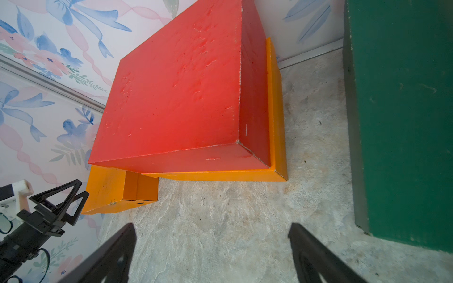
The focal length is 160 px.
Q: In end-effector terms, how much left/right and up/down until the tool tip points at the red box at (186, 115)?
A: 39 mm to the left, 27 mm up
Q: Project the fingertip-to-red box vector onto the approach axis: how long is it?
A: about 127 mm
